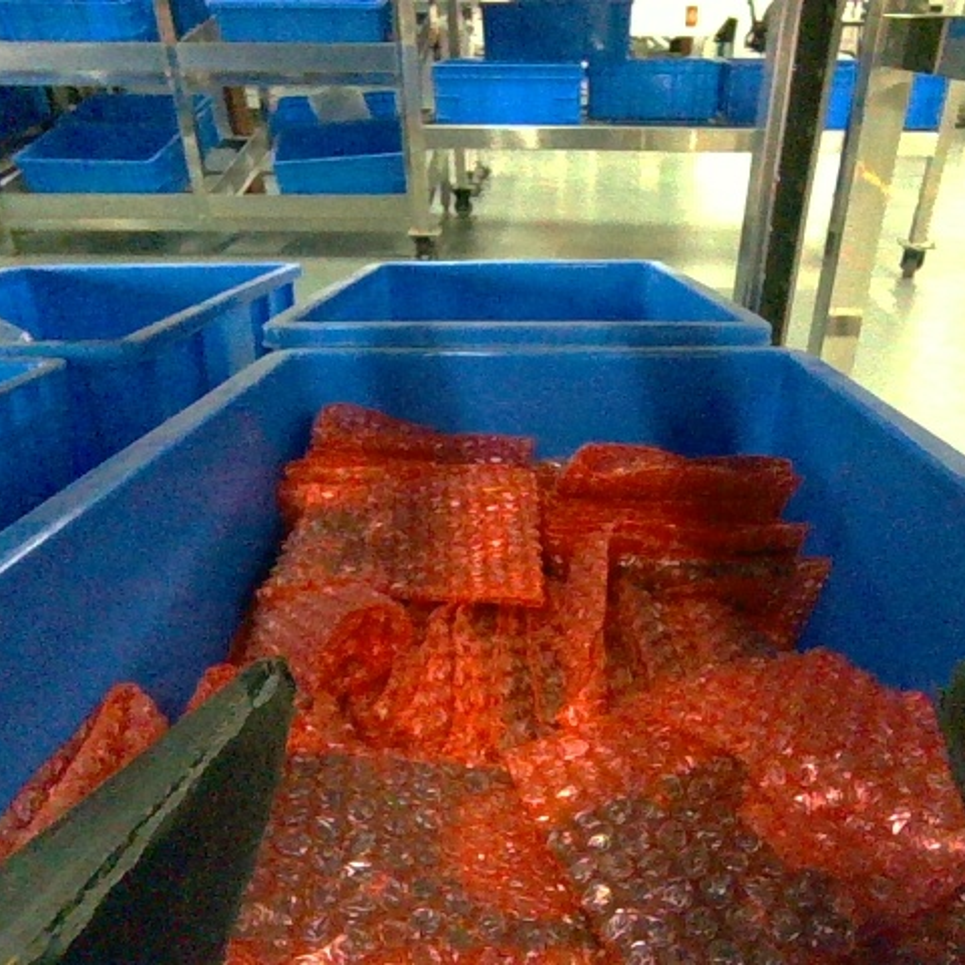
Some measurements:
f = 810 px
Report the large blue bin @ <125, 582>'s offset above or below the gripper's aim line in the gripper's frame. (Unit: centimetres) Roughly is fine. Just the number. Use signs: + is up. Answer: -11
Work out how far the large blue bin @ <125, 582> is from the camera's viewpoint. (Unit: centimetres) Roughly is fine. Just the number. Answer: 30
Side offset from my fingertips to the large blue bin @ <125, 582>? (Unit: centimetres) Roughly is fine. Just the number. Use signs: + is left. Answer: +17
